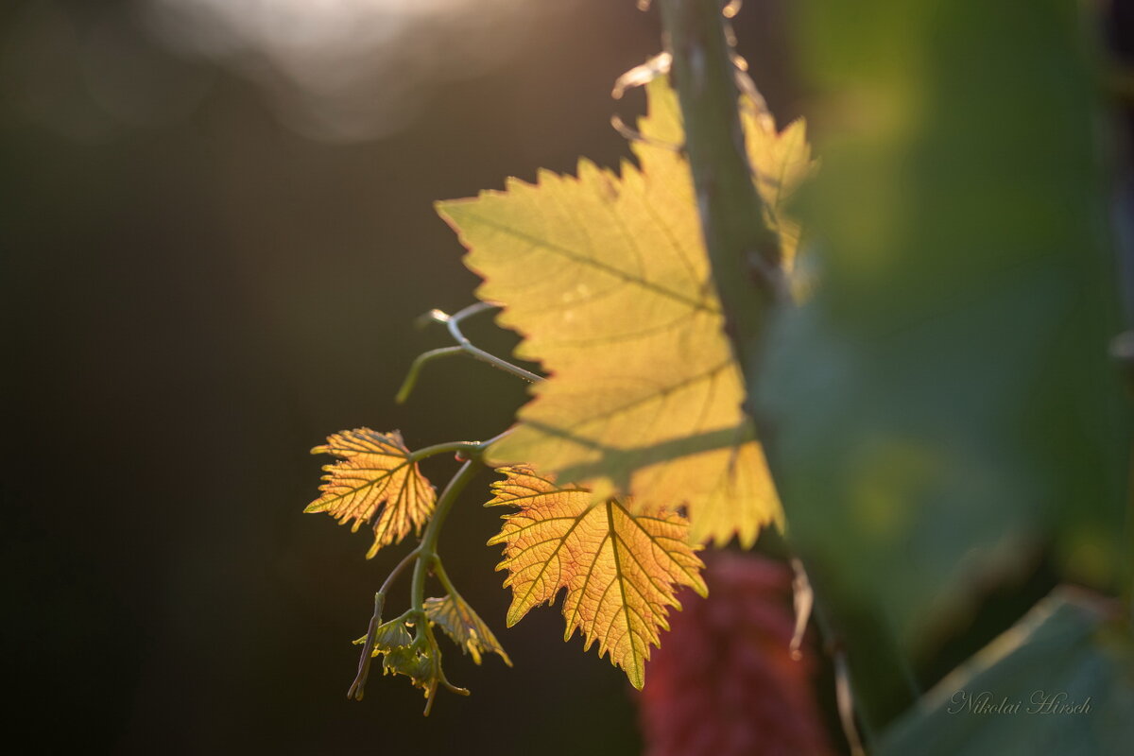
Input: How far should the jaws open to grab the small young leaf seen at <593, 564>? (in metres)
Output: 0.047 m
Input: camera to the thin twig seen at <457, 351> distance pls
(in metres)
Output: 0.292 m
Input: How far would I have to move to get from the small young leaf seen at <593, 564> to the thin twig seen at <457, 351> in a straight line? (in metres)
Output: 0.059 m
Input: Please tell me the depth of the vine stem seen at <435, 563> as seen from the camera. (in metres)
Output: 0.275 m
